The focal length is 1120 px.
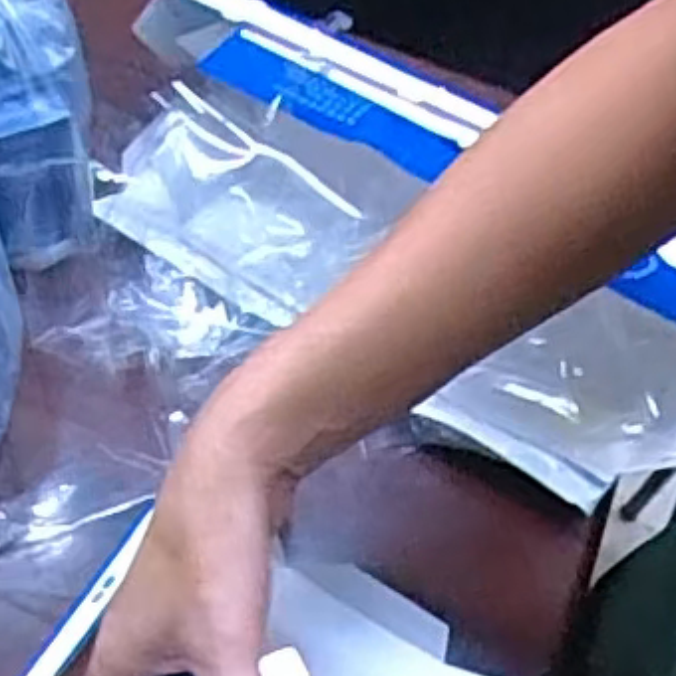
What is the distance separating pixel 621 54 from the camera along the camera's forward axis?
0.395 meters

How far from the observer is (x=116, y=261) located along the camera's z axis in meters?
0.614

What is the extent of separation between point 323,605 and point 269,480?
0.590 ft

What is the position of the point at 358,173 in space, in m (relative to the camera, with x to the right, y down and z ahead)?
(0.009, -0.079, 0.562)

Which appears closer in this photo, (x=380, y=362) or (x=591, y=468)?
(x=380, y=362)

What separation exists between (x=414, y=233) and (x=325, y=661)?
229 millimetres

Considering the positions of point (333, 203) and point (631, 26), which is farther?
point (333, 203)

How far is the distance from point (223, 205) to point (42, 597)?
0.787 ft

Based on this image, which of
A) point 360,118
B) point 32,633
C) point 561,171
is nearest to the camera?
point 561,171

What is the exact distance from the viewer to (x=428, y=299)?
1.290ft

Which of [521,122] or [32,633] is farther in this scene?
[32,633]

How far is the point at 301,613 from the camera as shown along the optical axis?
20.99 inches

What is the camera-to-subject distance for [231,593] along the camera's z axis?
35.8 centimetres

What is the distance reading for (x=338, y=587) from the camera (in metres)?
0.542

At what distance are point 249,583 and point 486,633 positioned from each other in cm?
21.8

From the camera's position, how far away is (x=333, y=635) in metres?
0.528

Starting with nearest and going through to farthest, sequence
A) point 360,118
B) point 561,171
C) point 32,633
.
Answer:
point 561,171, point 32,633, point 360,118

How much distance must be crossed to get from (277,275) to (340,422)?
0.742 ft

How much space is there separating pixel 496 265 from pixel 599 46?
0.081 metres

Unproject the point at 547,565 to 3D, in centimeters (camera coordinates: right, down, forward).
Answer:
(10.5, 11.5, 56.0)

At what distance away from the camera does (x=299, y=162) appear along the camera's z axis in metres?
0.574

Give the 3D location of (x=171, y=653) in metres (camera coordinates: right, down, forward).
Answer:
(-0.056, 0.107, 0.369)

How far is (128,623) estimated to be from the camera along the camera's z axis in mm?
375
